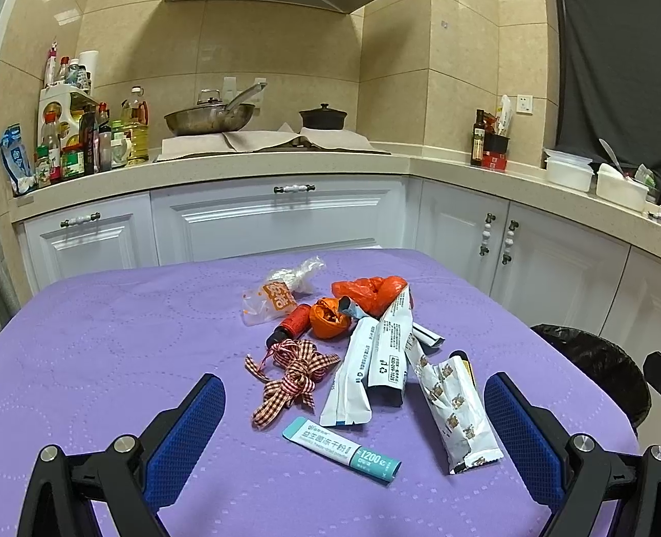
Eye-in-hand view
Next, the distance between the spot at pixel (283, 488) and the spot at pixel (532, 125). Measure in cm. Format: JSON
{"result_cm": 147.0}
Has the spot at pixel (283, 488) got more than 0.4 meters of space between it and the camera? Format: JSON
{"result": false}
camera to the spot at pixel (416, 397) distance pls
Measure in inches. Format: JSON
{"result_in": 10.0}
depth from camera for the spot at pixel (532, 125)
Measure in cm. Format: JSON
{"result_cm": 105.0}
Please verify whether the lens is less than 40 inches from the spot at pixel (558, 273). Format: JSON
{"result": true}
